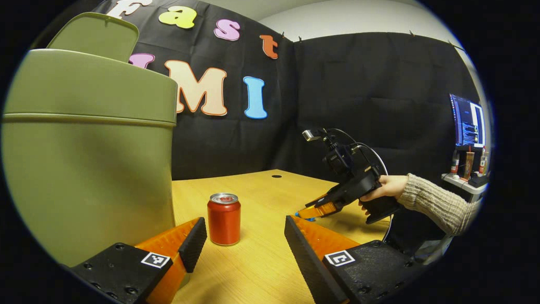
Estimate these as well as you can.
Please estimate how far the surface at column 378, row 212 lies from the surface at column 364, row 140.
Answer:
about 69.5 cm
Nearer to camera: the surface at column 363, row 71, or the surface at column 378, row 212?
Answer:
the surface at column 378, row 212
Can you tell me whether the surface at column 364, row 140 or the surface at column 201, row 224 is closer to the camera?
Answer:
the surface at column 201, row 224
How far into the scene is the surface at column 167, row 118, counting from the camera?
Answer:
about 10.3 cm
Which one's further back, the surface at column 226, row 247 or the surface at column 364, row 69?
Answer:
the surface at column 364, row 69
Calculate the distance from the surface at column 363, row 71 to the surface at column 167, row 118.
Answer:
about 115.8 cm
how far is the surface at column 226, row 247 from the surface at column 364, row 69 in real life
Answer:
about 121.5 cm
